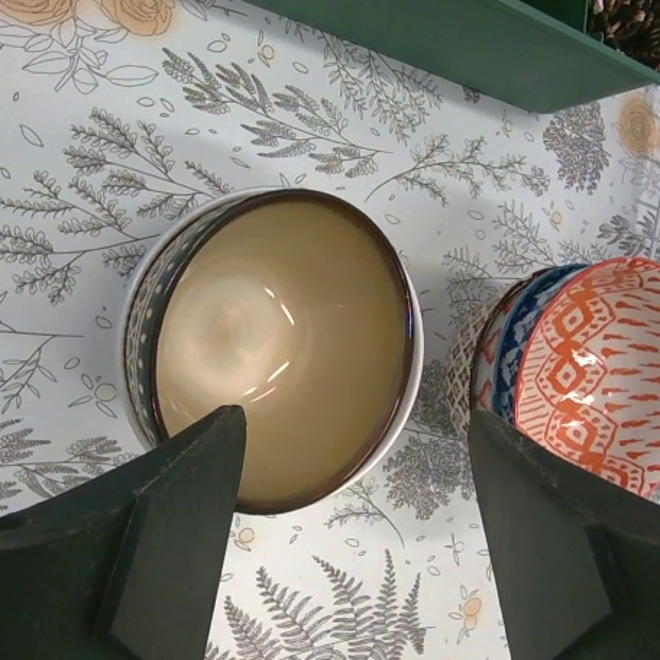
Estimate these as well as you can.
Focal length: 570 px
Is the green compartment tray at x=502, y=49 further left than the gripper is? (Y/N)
N

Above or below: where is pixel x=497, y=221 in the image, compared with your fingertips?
In the image, pixel x=497, y=221 is above the fingertips.

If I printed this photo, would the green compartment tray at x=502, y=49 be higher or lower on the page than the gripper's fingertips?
The green compartment tray at x=502, y=49 is higher in the photo.

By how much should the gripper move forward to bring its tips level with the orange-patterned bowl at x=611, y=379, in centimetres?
Around 9.9 centimetres forward.

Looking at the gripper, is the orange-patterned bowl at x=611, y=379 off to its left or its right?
Going by the photo, right.

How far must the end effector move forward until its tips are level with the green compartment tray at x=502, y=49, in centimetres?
19.1 centimetres in the pointing direction.

